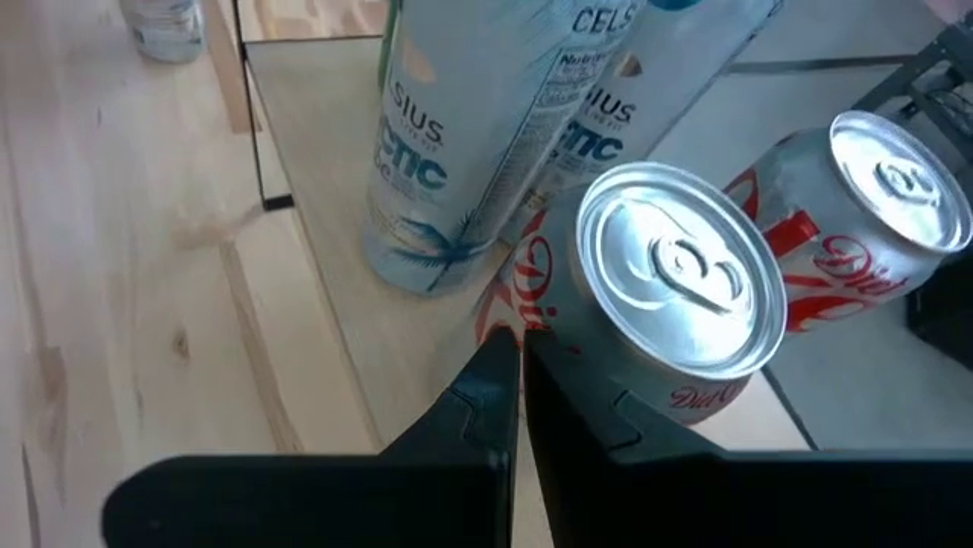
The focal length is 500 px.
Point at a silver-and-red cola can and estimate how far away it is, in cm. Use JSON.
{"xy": [849, 197], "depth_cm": 14.7}
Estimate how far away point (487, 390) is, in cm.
7.5
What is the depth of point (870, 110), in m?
2.33
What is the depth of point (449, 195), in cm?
15.4
